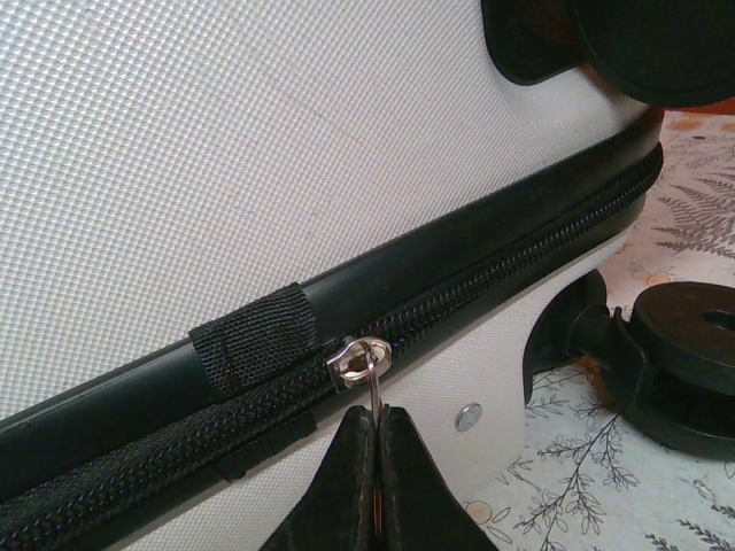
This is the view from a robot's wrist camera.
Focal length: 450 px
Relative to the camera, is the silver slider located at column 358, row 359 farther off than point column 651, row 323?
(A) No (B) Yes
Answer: (A)
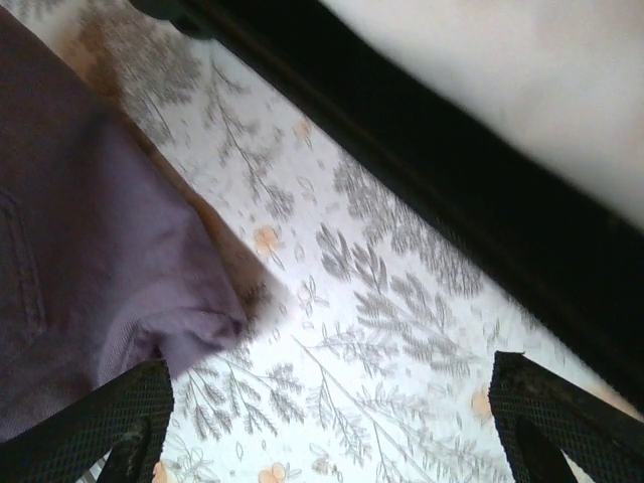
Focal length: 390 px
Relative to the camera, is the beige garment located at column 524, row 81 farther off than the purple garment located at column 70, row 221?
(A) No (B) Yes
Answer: (A)
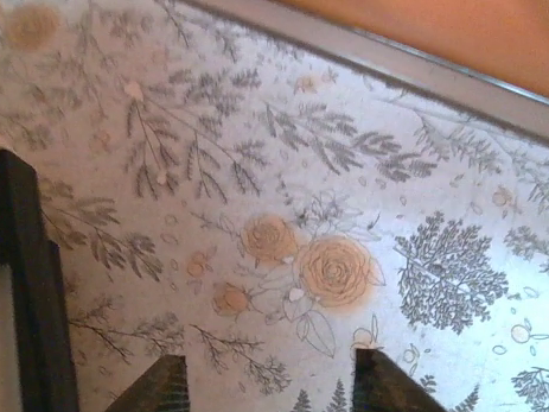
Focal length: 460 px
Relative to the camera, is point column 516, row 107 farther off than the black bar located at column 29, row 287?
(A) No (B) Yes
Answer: (B)
